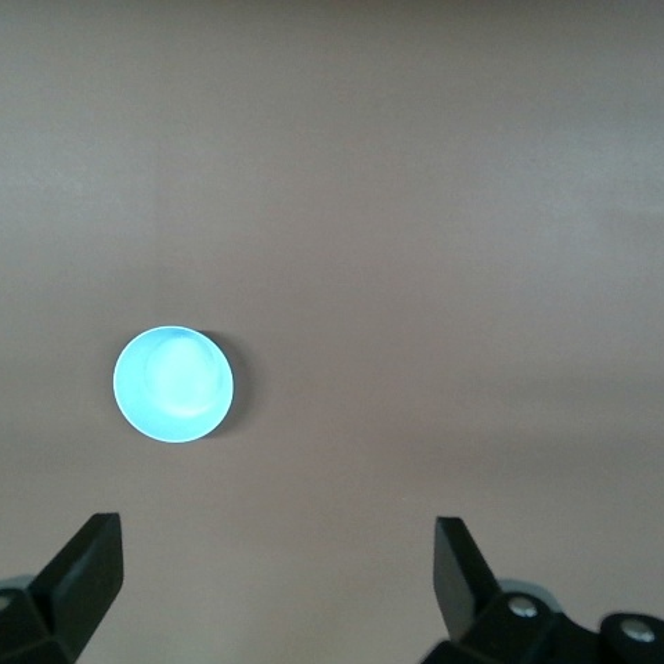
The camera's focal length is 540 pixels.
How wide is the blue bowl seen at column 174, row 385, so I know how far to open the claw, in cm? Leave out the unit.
12.0

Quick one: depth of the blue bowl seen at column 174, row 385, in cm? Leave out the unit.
57.6

